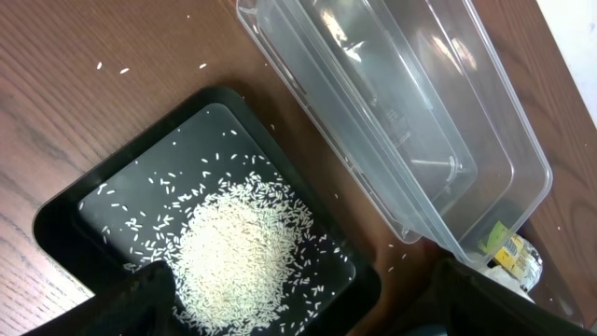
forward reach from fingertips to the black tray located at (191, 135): 20 cm.
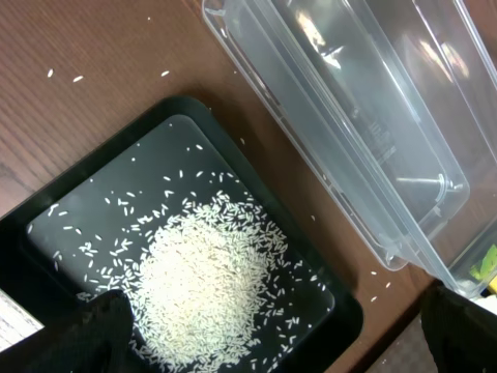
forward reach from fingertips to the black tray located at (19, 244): 14 cm.
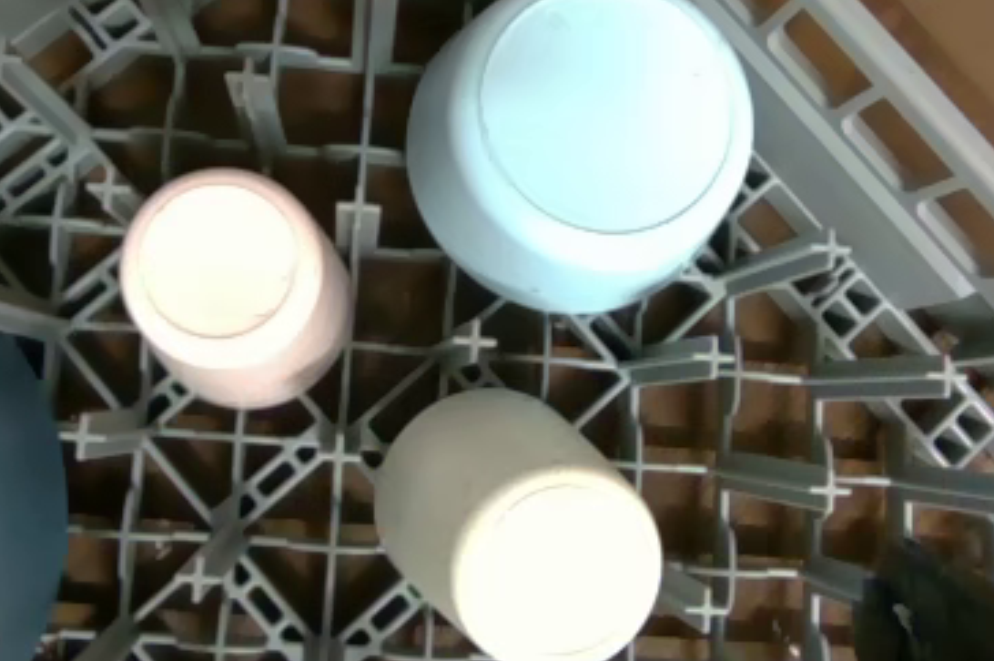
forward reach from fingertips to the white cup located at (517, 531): 11 cm.
